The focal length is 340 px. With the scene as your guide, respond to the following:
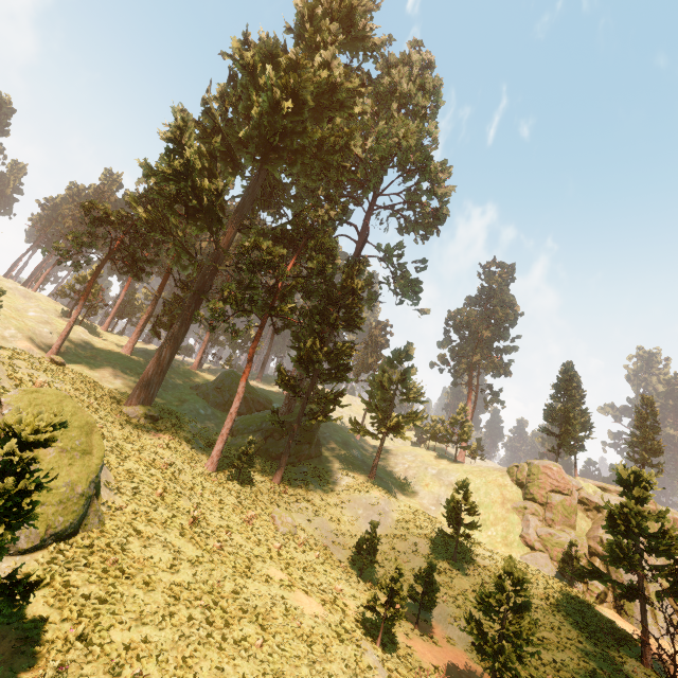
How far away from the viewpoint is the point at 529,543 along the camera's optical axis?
1321 inches

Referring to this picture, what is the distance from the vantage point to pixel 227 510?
21.5 m

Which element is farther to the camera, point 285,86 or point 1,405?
point 285,86

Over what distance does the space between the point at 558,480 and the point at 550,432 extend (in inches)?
503

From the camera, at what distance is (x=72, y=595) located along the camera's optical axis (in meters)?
10.9

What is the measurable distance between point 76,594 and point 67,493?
139 inches

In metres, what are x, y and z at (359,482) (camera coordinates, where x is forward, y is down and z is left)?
(36.16, 15.31, -2.20)

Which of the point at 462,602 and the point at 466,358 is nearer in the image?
the point at 462,602

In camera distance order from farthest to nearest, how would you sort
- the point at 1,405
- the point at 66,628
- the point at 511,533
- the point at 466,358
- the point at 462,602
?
the point at 466,358 > the point at 511,533 > the point at 462,602 > the point at 1,405 > the point at 66,628

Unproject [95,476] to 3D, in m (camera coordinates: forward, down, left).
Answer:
(14.25, 5.77, 10.22)

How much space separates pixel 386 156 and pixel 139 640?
148 feet

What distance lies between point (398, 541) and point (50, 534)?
78.9 ft

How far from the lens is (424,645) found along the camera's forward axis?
17797 millimetres

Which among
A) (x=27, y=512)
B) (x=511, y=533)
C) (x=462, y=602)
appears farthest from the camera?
(x=511, y=533)

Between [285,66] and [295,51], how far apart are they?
190 centimetres

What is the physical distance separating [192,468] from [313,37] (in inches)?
1872

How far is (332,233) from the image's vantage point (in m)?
35.0

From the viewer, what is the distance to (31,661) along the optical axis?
349 inches

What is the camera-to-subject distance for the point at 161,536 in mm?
15438

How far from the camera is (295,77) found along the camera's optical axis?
1259 inches

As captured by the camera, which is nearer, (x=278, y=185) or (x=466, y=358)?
(x=278, y=185)

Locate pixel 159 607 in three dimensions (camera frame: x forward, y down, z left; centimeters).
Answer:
(1213, 961, 643)

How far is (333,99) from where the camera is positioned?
37.8 m
